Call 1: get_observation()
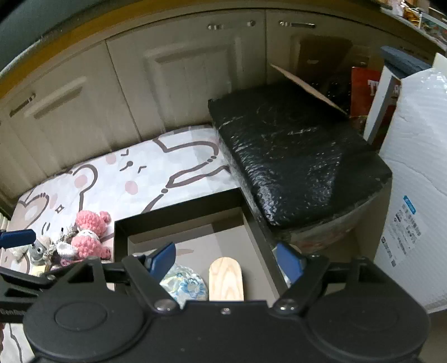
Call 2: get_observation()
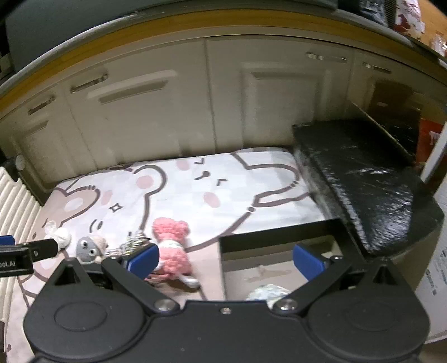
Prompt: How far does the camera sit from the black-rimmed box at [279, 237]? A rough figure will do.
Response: 30 cm

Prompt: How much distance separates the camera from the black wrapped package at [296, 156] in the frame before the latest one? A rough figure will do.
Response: 31 cm

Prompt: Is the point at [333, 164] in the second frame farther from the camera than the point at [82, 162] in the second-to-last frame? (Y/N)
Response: N

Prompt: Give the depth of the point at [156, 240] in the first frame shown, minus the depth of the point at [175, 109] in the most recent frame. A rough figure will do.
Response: -11 cm

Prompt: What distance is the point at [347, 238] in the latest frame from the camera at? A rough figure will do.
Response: 27 cm

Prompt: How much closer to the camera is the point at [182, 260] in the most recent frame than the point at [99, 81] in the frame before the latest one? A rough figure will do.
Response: 8 cm

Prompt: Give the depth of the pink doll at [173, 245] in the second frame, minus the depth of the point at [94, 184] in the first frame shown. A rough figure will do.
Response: -15 cm

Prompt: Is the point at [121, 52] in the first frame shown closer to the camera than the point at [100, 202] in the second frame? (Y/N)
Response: Y

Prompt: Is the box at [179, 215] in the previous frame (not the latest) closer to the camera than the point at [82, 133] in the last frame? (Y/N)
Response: Y

